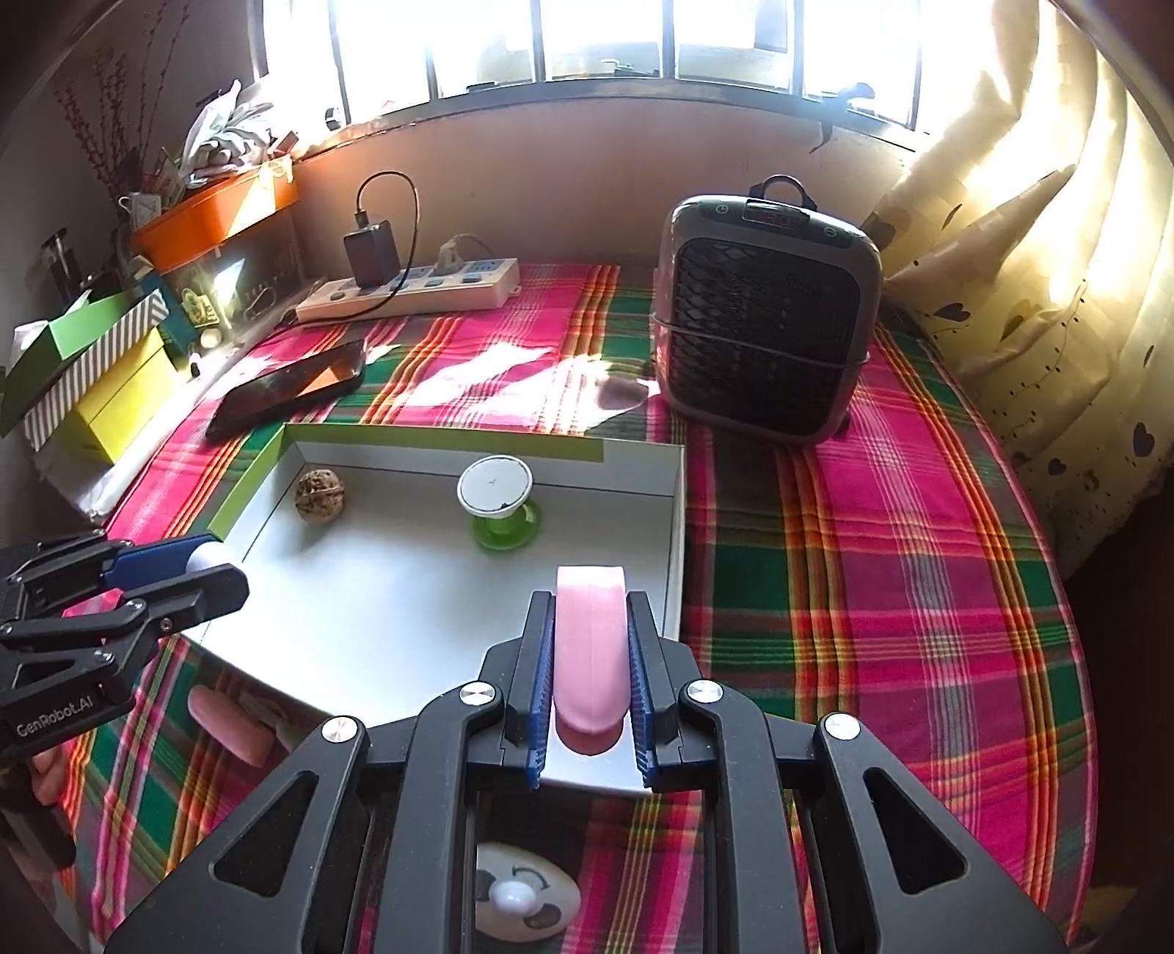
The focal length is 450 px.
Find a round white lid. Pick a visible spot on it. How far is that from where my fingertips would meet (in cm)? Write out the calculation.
Where the fingertips would meet: at (587, 616), depth ≈ 12.9 cm
Round white lid: at (495, 485), depth ≈ 19.5 cm
Forward = object depth − fingertip depth = 19.5 − 12.9 = 6.6 cm
Right of the fingertips ≈ -4.0 cm
Down from the fingertips ≈ -3.9 cm
Straight-line distance = √(forward² + right² + down²) = √(6.6² + (-4.0)² + (-3.9)²) = 8.6 cm
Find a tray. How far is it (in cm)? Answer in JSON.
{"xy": [376, 610], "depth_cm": 19.1}
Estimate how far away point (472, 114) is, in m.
0.37
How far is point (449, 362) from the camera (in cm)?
32.5
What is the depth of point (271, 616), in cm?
18.7
